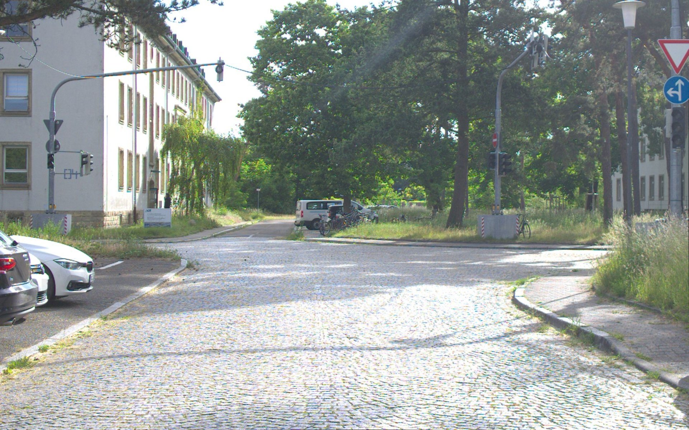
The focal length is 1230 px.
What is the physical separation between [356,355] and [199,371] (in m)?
1.86

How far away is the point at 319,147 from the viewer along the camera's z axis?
66.3 meters

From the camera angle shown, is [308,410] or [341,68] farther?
[341,68]

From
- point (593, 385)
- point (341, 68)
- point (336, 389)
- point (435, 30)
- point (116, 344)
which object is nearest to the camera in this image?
point (336, 389)

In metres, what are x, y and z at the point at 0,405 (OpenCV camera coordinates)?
(-2.75, 1.55, 9.89)

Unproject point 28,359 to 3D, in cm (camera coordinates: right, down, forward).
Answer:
(-321, 151, 1258)

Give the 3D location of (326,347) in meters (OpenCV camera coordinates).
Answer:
(-0.17, 1.47, 13.31)

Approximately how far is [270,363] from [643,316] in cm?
662

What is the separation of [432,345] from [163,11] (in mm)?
15889

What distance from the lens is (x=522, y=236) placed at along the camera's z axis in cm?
4723

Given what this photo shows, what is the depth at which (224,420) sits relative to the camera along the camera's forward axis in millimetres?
8788

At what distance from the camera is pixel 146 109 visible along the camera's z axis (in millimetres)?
68110

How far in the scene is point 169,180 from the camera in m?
79.3

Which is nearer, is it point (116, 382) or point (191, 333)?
point (116, 382)

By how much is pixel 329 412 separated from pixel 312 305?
9.63 m

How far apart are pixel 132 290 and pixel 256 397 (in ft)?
41.2

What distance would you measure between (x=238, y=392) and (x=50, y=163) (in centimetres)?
5022

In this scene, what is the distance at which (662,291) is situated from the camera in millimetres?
16920

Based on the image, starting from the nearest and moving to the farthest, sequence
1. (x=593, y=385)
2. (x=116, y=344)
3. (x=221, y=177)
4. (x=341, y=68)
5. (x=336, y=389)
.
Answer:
1. (x=336, y=389)
2. (x=593, y=385)
3. (x=116, y=344)
4. (x=341, y=68)
5. (x=221, y=177)

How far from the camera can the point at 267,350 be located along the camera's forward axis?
1298 cm

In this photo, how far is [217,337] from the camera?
14.2 metres

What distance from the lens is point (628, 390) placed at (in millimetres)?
10840
